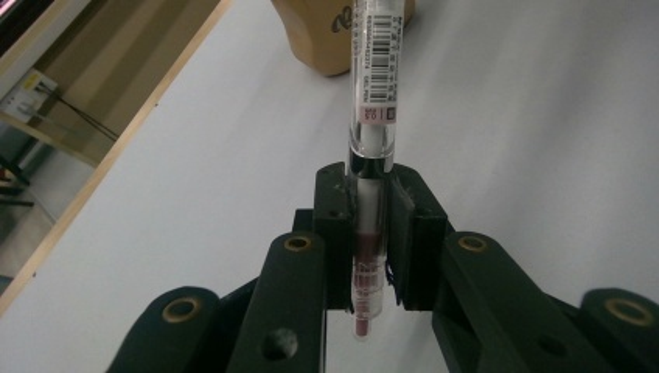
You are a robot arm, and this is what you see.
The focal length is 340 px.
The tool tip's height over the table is 4.3 cm.
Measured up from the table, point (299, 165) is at 0.0 cm.
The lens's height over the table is 13.0 cm.
